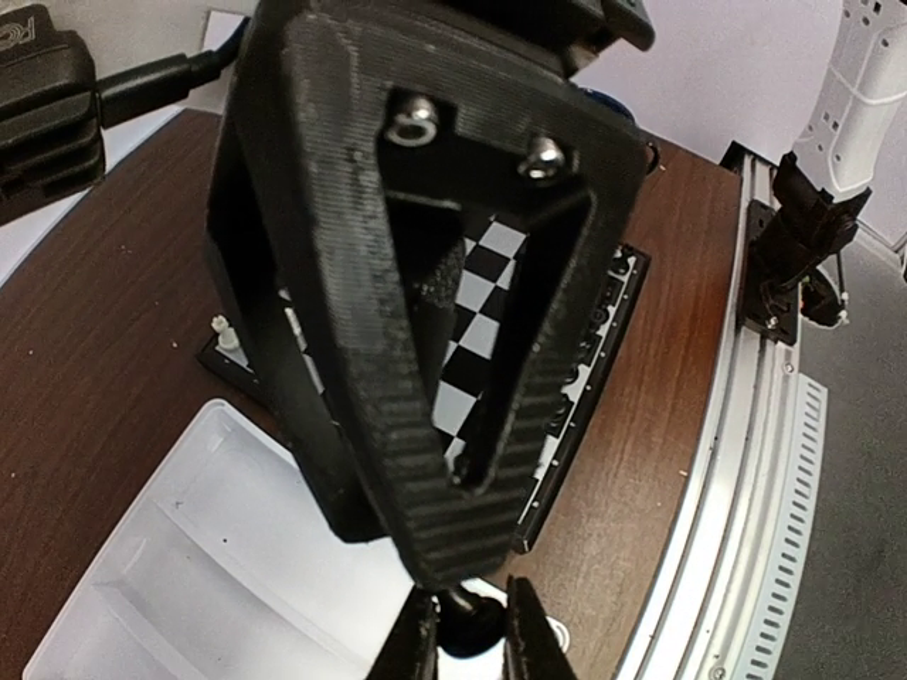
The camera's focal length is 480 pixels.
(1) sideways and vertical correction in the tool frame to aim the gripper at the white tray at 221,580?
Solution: 6.5 inches left, then 6.3 inches down.
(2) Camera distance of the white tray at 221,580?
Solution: About 10.4 inches.
